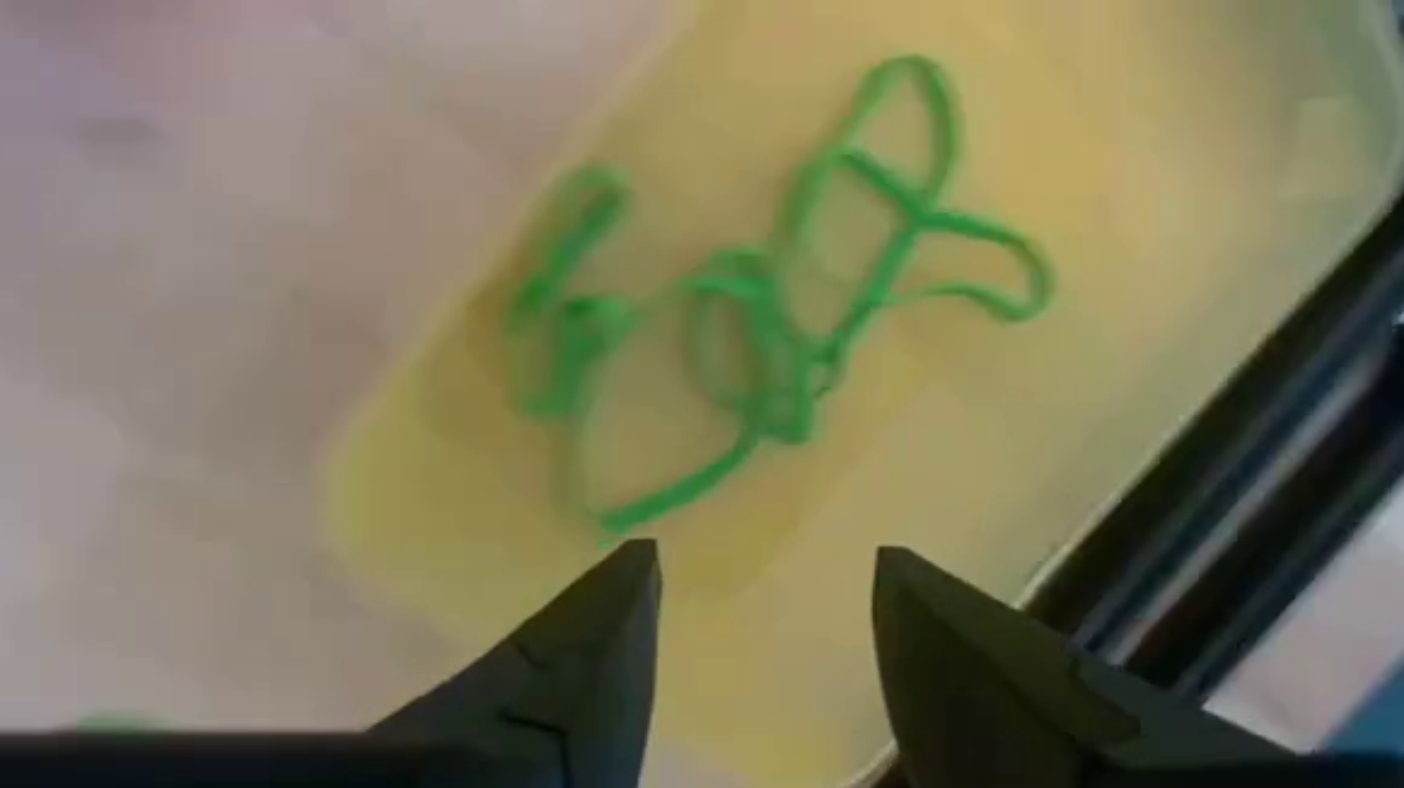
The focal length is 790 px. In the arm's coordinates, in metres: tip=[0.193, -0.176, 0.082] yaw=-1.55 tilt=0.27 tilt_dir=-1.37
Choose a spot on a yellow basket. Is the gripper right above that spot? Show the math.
Yellow basket: pixel (1180, 315)
Where the gripper would land: (641, 401)
Offset right in the picture: about 0.163 m
Offset up in the picture: about 0.016 m
Picture right, in the arm's axes = (cos(yaw), sin(yaw)) = (cos(-1.55), sin(-1.55)) = (0.021, -1.000)
Picture up, in the arm's axes = (-sin(yaw), cos(yaw)) = (1.000, 0.021)
Move = offset right * picture right + offset up * picture up = 0.163 * (0.021, -1.000) + 0.016 * (1.000, 0.021) = (0.019, -0.163) m
Goal = tip + move = (0.193, -0.176) + (0.019, -0.163) = (0.212, -0.339) m
Length of the move = sqrt(0.019^2 + (-0.163)^2) = 0.164 m
Lined up (within 0.02 m)? 0.164 >= 0.02, so no
